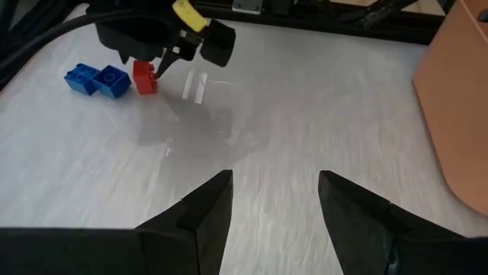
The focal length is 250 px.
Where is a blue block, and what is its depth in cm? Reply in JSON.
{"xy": [78, 76], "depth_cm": 31.6}
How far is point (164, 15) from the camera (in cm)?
20.1
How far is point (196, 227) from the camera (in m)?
0.061
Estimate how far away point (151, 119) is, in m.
0.314
